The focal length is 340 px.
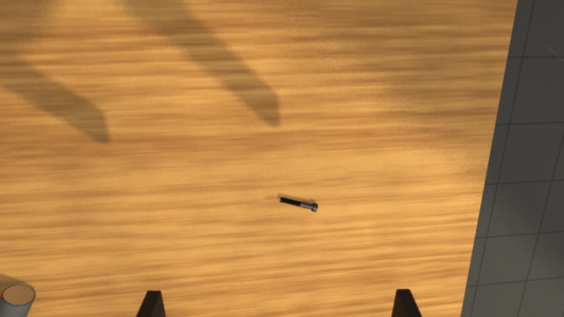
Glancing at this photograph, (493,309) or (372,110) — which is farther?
(493,309)

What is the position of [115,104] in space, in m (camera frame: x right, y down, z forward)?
(-0.076, -0.025, 0.157)

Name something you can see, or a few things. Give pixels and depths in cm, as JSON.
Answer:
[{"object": "bolt", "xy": [300, 203], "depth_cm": 18.1}]

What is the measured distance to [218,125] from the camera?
16.6 cm

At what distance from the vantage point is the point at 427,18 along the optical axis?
0.163 meters

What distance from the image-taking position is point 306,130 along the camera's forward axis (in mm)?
173

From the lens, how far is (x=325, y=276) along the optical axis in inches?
7.93

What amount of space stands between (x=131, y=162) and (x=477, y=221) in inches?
7.66

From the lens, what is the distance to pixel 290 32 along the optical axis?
157mm

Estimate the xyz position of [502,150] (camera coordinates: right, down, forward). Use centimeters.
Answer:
(12.3, -0.5, 19.1)

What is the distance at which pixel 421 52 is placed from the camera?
0.551 feet

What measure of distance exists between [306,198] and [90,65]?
12.0 cm

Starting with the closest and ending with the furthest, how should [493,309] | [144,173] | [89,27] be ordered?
[89,27] < [144,173] < [493,309]

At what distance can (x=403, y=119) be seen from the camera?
17.8 cm

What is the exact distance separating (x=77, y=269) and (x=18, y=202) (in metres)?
0.044

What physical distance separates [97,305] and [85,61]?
0.423ft

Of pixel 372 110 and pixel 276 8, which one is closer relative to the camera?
pixel 276 8

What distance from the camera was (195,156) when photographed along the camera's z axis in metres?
0.169
